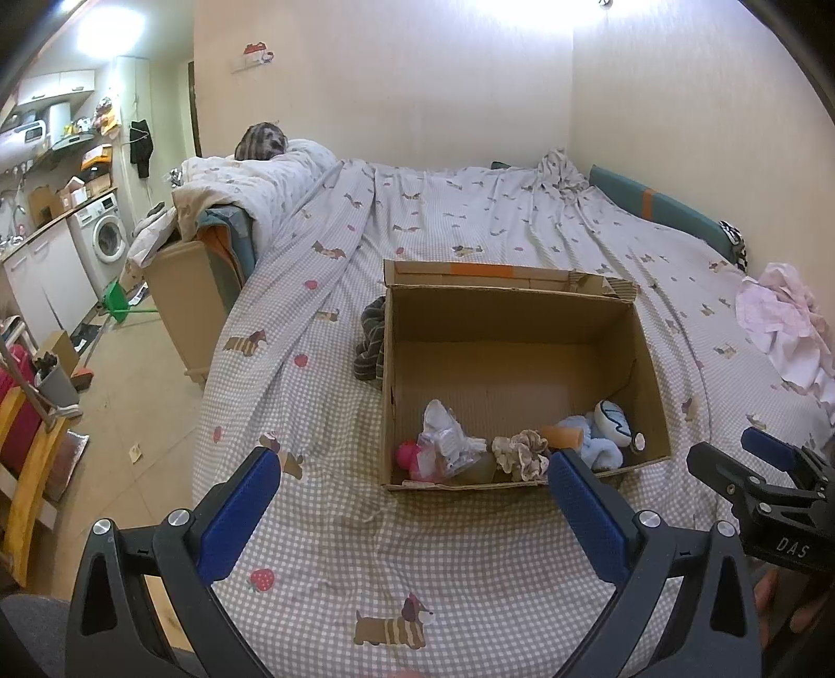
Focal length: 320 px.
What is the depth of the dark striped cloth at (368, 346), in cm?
42.8
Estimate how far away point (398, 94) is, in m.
1.247
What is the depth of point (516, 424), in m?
0.346
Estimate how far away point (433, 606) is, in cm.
20.8
